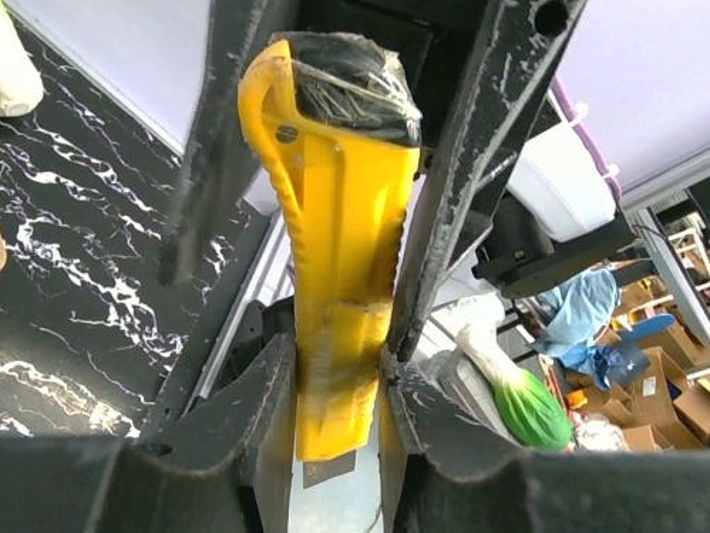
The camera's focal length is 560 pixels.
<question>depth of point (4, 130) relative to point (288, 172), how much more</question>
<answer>50.6 centimetres</answer>
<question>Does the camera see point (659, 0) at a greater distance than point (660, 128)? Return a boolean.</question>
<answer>false</answer>
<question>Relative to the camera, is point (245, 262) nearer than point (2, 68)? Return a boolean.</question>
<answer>false</answer>
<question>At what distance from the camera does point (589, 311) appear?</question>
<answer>143.5 centimetres</answer>
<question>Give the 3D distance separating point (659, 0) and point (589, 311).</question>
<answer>95.2 centimetres</answer>
